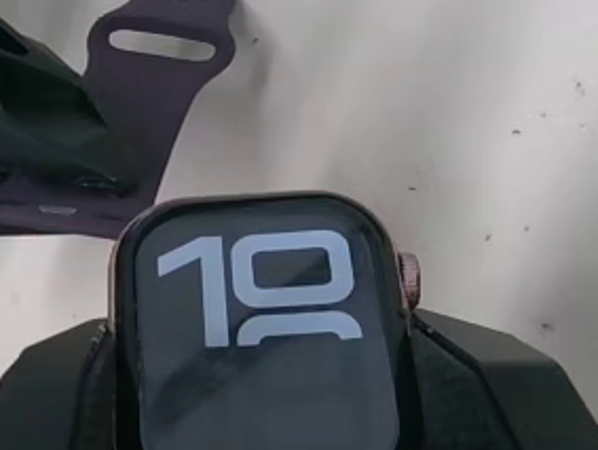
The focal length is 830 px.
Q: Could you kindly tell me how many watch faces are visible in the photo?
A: Just one
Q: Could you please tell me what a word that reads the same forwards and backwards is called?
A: A palindrome
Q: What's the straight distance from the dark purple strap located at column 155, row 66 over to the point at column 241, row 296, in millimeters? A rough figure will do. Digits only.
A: 70
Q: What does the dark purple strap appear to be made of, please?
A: Rubber or silicone
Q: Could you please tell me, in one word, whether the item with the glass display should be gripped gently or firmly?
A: Gently
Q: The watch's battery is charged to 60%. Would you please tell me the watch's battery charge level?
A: The watch's battery is charged to 60%.
